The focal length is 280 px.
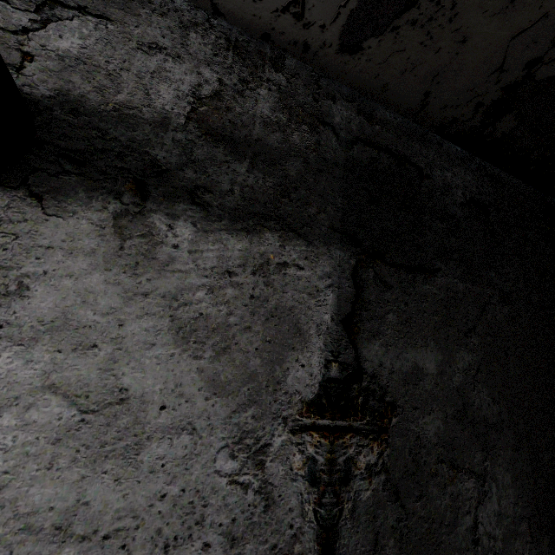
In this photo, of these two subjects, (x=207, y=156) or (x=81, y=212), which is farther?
(x=207, y=156)

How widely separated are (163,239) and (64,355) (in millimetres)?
774

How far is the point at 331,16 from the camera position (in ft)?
7.42

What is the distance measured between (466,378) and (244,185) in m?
2.42

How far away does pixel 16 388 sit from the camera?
4.13ft

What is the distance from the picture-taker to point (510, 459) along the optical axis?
2307 mm

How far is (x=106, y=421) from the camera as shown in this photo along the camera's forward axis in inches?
53.2

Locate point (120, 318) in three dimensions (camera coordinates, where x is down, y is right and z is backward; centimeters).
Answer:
(22, -84, -149)

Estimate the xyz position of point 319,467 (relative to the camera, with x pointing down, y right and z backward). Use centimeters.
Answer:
(116, 26, -169)

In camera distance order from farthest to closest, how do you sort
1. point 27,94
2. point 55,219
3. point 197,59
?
point 197,59
point 27,94
point 55,219

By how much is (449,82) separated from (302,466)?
3.47 metres

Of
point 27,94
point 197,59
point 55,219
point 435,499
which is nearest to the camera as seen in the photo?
point 55,219

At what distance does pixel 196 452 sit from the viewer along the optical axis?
1.46m

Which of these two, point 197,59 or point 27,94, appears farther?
point 197,59

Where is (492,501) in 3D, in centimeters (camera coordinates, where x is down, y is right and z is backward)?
(172, 165, -212)

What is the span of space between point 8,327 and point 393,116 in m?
3.57

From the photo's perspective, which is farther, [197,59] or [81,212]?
[197,59]

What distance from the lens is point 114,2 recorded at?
1992mm

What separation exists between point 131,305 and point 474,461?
274 cm

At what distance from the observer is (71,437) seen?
129cm

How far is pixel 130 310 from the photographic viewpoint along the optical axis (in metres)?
1.52

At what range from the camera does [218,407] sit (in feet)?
5.11

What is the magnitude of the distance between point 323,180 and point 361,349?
54.4 inches
